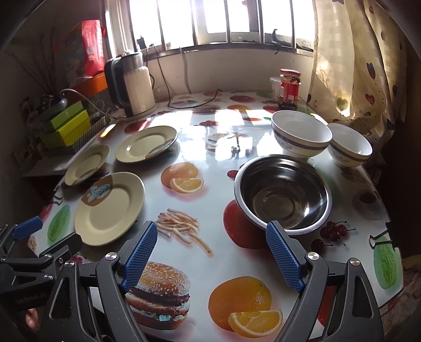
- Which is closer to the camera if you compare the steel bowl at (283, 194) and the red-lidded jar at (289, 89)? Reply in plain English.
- That's the steel bowl.
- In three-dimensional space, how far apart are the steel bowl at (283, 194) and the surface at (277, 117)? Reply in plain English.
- About 13.7 cm apart.
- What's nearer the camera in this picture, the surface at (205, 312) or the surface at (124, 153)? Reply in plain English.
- Pretty sure it's the surface at (205, 312).
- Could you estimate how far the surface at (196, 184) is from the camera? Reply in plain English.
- I'd say 25.0 cm.
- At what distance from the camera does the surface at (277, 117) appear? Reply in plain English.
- Estimated at 25.3 cm.
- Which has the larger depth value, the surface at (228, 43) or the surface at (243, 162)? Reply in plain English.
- The surface at (228, 43) is deeper.
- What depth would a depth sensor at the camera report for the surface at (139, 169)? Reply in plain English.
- Close to 29.0 cm.
